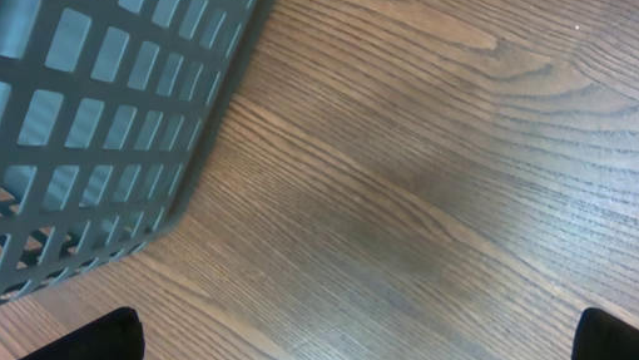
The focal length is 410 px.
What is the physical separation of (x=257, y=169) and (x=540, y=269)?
0.224m

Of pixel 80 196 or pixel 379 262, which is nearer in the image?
pixel 80 196

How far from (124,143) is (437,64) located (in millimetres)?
210

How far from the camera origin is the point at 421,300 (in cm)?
29.2

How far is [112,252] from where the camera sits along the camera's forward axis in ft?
0.929

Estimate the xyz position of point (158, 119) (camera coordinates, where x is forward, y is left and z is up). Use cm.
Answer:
(25.7, 9.8, 3.7)

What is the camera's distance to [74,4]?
0.171 metres

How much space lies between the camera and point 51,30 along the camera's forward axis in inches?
6.59

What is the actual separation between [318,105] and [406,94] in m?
0.068

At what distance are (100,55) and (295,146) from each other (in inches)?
6.03

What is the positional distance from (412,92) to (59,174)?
0.733 ft

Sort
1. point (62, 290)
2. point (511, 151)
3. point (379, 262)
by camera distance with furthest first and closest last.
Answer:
point (62, 290) > point (379, 262) > point (511, 151)

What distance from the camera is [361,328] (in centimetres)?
30.8

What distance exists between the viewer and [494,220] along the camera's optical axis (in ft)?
0.902

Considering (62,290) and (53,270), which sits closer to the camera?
(53,270)

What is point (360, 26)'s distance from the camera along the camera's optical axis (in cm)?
30.8

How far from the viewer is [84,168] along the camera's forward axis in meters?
0.219

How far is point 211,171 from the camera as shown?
35.2 cm

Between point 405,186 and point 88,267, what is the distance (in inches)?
8.61

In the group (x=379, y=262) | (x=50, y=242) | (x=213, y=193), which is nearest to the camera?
(x=50, y=242)

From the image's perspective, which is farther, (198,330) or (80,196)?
(198,330)

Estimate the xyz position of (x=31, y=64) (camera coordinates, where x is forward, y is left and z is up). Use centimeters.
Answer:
(16.8, 11.2, 4.5)

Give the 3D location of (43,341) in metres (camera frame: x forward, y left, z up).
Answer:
(0.420, 0.274, -0.161)
